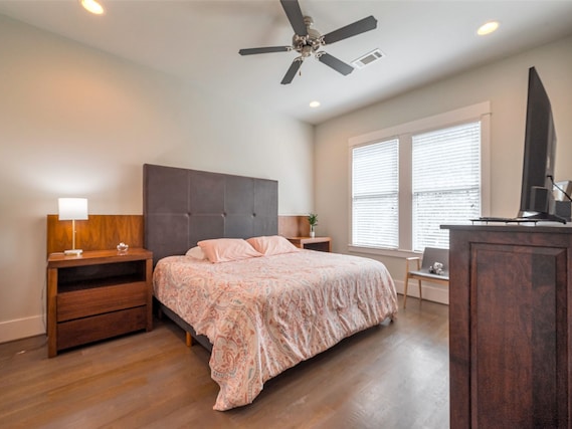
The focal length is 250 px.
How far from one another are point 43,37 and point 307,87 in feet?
9.36

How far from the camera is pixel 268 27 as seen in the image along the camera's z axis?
232cm

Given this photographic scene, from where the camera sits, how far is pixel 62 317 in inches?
76.7

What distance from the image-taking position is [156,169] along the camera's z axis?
2.81m

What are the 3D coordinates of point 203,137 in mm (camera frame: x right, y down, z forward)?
(-1148, -1070, 3381)

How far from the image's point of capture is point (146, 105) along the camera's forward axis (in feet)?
9.53

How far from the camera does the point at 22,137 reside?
220 centimetres

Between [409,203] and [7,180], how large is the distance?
14.8 ft

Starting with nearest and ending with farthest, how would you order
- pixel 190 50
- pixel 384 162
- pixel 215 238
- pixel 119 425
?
pixel 119 425 → pixel 190 50 → pixel 215 238 → pixel 384 162

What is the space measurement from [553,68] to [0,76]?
5279mm

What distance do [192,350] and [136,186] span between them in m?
1.90

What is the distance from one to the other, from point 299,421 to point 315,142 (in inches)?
172

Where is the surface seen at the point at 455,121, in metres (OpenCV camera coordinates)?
(2.11, -1.17, 3.17)

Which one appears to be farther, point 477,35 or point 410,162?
point 410,162

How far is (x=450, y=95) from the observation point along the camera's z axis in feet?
10.6

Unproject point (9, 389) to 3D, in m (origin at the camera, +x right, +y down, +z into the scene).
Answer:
(-1.80, 1.13, 1.54)

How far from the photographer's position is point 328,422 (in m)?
1.38

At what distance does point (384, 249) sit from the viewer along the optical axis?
12.7ft

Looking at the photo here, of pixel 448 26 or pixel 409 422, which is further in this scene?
pixel 448 26

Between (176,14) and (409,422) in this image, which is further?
(176,14)

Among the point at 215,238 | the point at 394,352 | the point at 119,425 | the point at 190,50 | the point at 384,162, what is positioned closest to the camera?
the point at 119,425

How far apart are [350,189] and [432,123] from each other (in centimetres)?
149

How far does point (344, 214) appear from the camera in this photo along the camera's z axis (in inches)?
175
